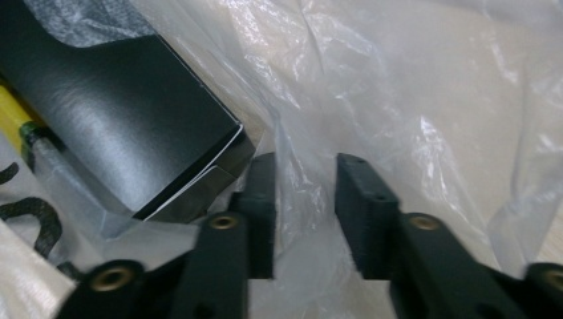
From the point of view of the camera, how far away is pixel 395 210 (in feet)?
0.246

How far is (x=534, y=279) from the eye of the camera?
0.193 feet

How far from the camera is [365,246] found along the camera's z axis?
0.252 feet

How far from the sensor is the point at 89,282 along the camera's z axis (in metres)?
0.056

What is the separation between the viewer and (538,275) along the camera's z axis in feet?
0.196

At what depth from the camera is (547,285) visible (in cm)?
5.8

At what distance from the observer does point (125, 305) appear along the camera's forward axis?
0.168 ft
